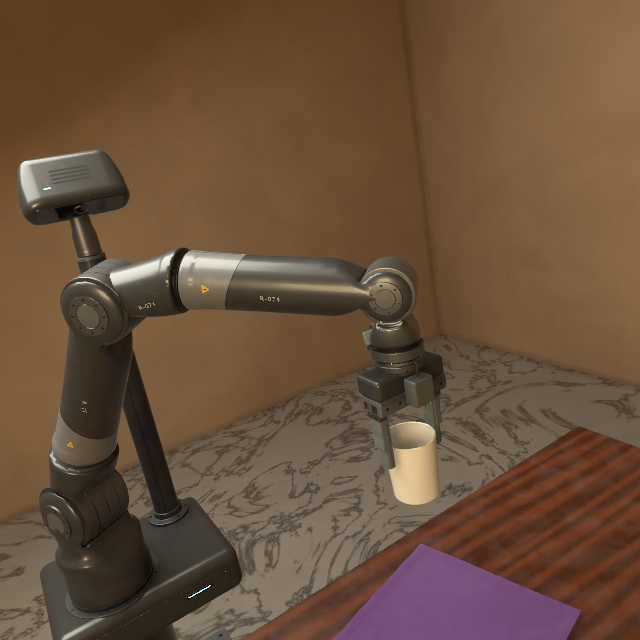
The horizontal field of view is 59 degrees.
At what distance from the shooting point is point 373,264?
0.704 meters

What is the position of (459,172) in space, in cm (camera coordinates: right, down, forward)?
(89.2, -94.3, 359.2)

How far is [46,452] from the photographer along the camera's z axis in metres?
2.884

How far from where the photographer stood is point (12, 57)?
2.520 m

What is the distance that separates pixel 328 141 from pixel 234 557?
2.831 meters

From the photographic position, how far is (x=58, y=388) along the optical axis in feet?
9.390

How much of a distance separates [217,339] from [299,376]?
0.633m

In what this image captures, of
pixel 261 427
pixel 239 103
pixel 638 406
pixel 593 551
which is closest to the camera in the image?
pixel 593 551

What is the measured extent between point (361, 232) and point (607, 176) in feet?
4.831

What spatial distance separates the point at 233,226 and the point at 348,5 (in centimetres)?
150.9

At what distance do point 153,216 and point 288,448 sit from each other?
1430mm

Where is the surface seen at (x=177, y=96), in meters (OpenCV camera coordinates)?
(-0.742, -1.164, 2.928)

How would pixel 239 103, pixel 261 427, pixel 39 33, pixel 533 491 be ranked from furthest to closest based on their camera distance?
pixel 261 427, pixel 239 103, pixel 39 33, pixel 533 491

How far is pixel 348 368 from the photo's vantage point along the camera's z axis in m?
3.828

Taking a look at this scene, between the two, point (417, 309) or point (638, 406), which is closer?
point (638, 406)

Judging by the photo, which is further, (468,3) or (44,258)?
(468,3)

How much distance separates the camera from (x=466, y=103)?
337.8 centimetres

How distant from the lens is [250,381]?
344.3cm

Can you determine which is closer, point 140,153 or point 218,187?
point 140,153

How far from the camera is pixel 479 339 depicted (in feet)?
12.813

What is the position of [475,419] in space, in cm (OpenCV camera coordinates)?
(82.4, 52.8, 297.9)

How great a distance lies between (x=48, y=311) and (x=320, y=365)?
166.7 centimetres

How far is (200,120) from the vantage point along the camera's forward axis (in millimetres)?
3012
